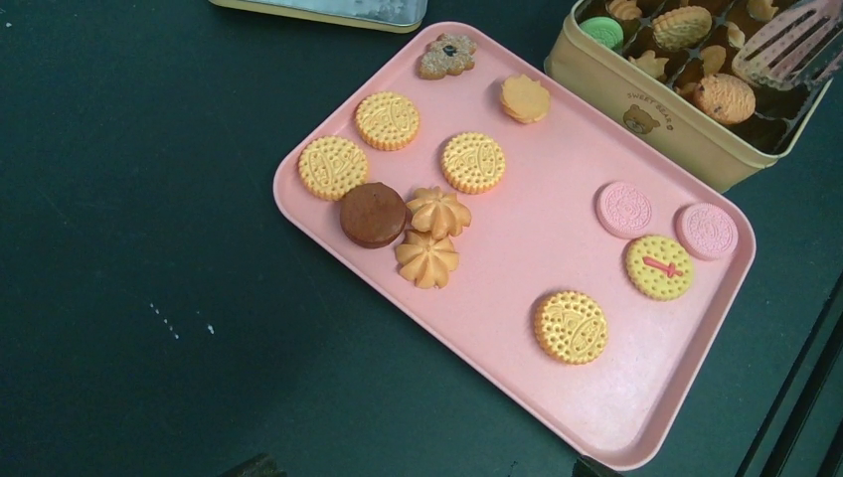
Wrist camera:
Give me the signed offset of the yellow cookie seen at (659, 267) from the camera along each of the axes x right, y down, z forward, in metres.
0.166, 0.018, 0.305
